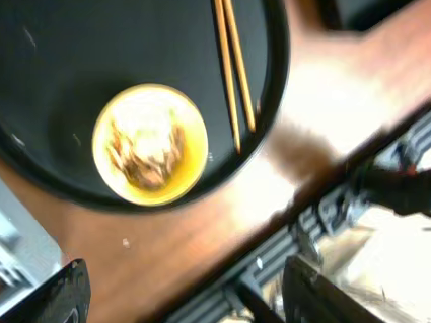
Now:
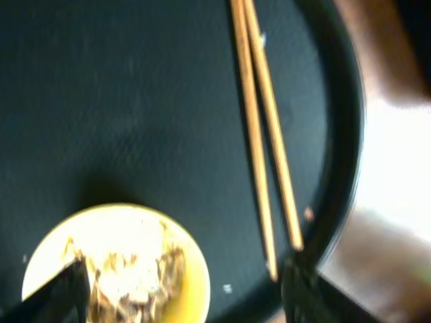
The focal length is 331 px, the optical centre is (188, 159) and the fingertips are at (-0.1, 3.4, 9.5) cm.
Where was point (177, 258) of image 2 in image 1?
[181, 131]
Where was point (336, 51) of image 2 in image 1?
out of view
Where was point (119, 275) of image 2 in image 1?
[145, 143]
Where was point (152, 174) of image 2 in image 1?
[159, 78]
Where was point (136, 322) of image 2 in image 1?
[159, 171]
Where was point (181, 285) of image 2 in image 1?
[184, 149]
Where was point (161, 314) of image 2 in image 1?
[172, 169]
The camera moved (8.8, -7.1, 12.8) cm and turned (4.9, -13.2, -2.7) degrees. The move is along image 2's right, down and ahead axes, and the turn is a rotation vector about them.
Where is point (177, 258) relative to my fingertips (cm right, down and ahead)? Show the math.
Same point in image 1: (181, 131)
Lens distortion: small
With the camera's turn undone = (181, 131) rotated by (-4.9, 13.2, 2.7) degrees = (259, 161)
Disparity in y = 161 − 258 = -97 px
Pixels from centre = 161 − 159 = 2 px
Depth = (focal length × move down − pixels from centre × move ahead) ÷ disparity = (331 × (-7.1) − 2 × 12.8) ÷ (-97) = (-2350.1 − 25.6) ÷ (-97) = -2375.7 ÷ (-97) = 24.5 cm
Right of the camera = (x − centre x) × depth ÷ focal length = (177 − 188) × 24.5 ÷ 331 = -0.8 cm
Down from the camera = (y − centre y) × depth ÷ focal length = (258 − 159) × 24.5 ÷ 331 = 7.3 cm
From the fingertips = (right, down, depth) − fingertips = (-0.8, 7.3, 24.5) − (-0.1, 3.4, 9.5) = (-0.7, 3.9, 15.0) cm
Would closing now pinch that exact spot? no
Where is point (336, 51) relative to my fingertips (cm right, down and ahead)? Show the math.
Same point in image 1: out of view, so can't triangulate
Estimated depth ≈ 25.7 cm
Right of the camera ≈ 11.6 cm
Down from the camera ≈ -8.5 cm
From the fingertips = (right, down, depth) − fingertips = (11.6, -8.5, 25.7) − (-0.1, 3.4, 9.5) = (11.7, -11.9, 16.2) cm
Would closing now pinch that exact spot? no
